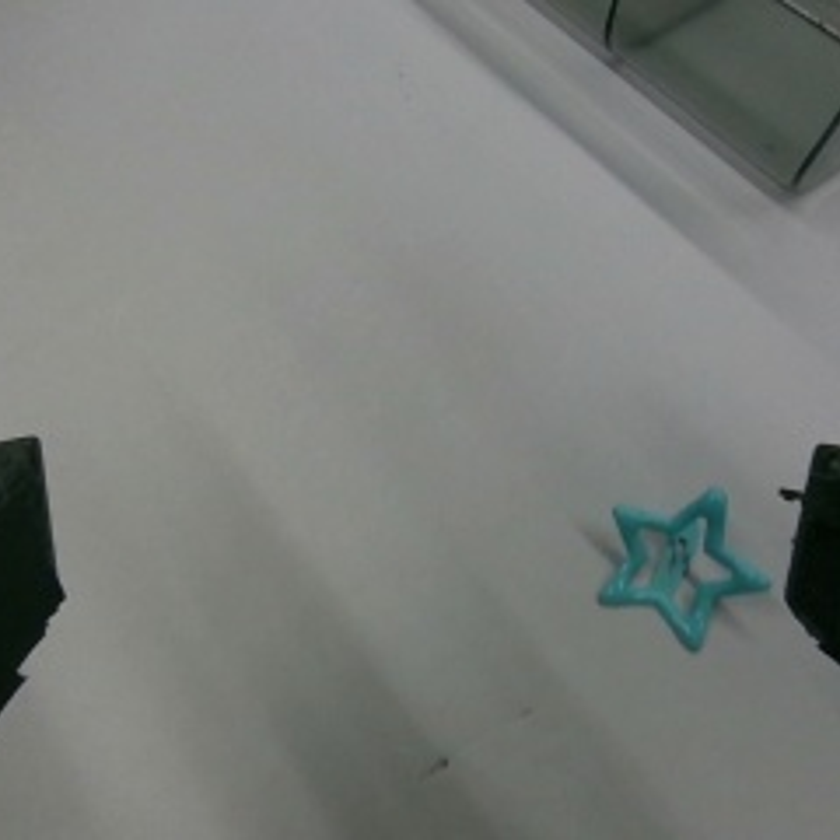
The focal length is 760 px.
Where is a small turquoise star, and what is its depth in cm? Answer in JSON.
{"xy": [621, 593], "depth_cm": 14.4}
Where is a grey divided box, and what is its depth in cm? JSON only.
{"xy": [827, 96], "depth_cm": 15.9}
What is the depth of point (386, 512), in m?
0.15
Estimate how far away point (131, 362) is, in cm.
17.2
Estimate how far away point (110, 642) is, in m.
0.15
